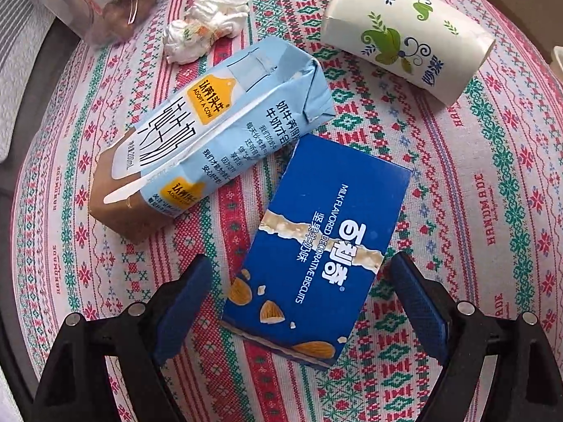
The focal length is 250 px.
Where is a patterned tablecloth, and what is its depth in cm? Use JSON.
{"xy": [490, 173], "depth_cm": 11.8}
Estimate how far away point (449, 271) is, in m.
0.110
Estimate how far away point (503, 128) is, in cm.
12.2
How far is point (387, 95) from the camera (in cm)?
13.6
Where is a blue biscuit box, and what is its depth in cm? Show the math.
Pixel: (322, 242)
Edges: (259, 224), (376, 276)
Span in pixels = sqrt((376 - 259)**2 + (276 - 224)**2) = 128 px
Actual span ~ 5.4 cm
Depth = focal length * actual span / span in pixels = 250 * 5.4 / 128 = 10.5 cm
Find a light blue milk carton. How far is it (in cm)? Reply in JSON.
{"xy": [210, 132], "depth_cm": 9.0}
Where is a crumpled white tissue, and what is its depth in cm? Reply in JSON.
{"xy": [203, 28], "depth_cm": 13.0}
